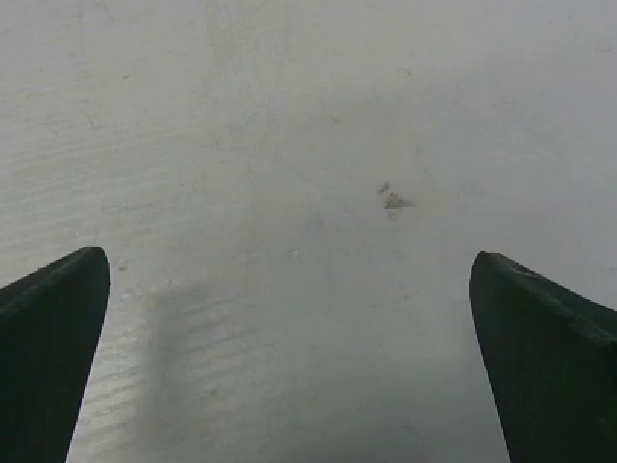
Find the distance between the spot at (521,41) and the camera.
approx. 21.9 centimetres
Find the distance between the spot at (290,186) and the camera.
approx. 19.9 centimetres
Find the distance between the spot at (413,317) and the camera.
approx. 18.8 centimetres
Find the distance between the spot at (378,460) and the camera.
approx. 17.6 centimetres
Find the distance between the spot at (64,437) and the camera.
approx. 12.5 centimetres
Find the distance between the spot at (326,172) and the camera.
approx. 20.1 centimetres
